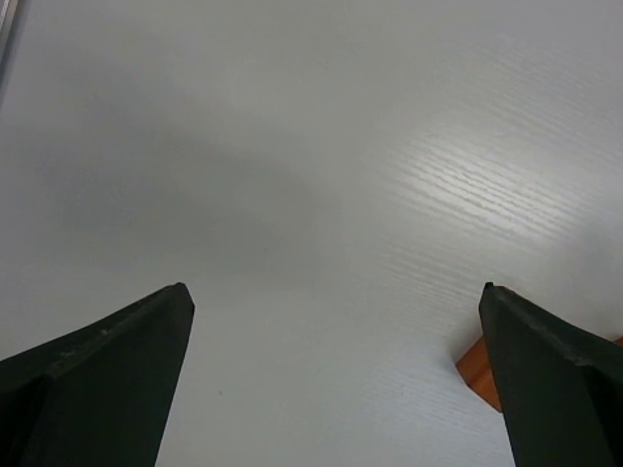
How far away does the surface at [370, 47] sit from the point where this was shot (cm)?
29.3 cm

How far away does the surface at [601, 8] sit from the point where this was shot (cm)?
28.6 cm

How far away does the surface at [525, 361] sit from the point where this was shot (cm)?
10.7 cm

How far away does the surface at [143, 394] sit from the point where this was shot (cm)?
12.0 cm

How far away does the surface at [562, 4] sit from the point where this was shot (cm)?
28.6 cm

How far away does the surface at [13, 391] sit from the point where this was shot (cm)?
7.8 cm

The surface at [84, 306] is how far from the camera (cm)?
32.2 cm

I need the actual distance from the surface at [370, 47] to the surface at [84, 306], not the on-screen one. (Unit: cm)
22.9 cm

